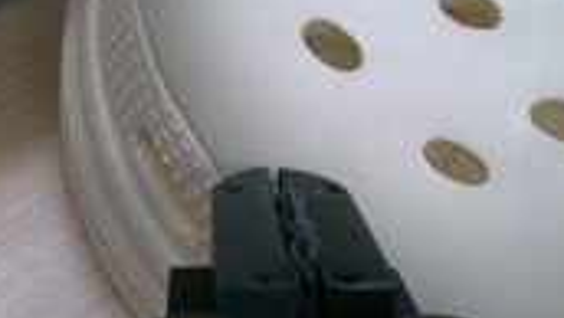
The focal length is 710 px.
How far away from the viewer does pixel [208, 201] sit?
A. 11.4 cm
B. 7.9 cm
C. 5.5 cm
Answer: A
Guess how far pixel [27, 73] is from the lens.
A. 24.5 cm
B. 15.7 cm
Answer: B
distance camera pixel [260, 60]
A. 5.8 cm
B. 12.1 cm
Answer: B
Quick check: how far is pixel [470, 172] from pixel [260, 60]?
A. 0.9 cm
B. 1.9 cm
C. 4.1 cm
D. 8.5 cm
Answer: C
